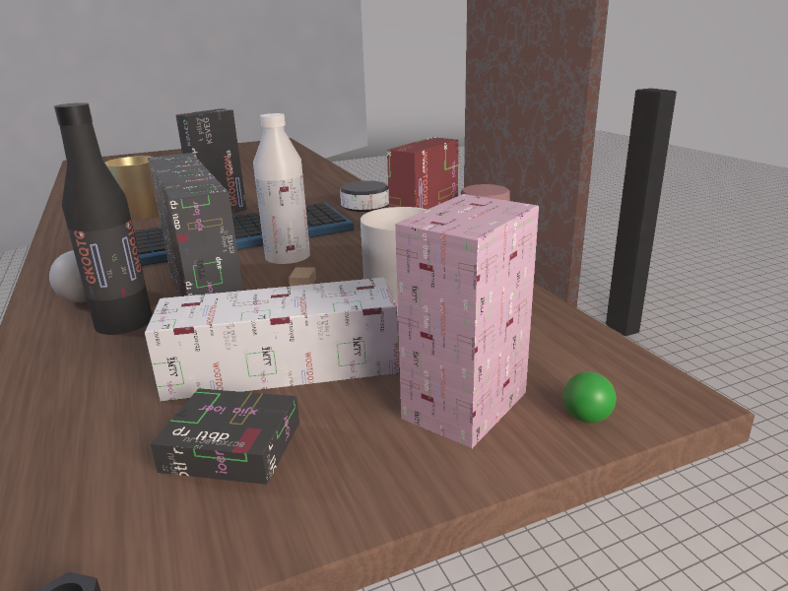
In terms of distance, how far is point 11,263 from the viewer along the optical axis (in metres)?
3.18

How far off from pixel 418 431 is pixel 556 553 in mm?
1058

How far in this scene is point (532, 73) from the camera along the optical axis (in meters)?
1.96

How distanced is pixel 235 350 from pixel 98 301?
0.21 m

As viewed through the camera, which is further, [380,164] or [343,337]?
[380,164]

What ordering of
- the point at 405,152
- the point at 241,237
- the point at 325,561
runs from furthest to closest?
the point at 241,237 > the point at 405,152 > the point at 325,561

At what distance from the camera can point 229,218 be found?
579mm

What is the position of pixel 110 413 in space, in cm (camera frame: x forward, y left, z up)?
(50.9, 23.9, -9.9)

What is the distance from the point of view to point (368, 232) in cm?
62.2

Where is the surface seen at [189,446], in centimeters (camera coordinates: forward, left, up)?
(42.2, 14.3, -10.6)

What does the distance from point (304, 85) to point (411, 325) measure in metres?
4.97

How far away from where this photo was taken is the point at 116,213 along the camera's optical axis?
0.60m

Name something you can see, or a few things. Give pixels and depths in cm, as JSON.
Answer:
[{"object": "ball", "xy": [589, 397], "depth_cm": 45.5}, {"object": "cup", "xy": [135, 184], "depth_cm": 99.8}]

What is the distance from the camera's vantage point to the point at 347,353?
1.751 ft

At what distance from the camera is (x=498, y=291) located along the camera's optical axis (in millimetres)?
426

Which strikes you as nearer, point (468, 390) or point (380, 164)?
point (468, 390)

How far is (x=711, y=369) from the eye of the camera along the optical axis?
202.7 cm

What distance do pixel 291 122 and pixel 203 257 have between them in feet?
15.30
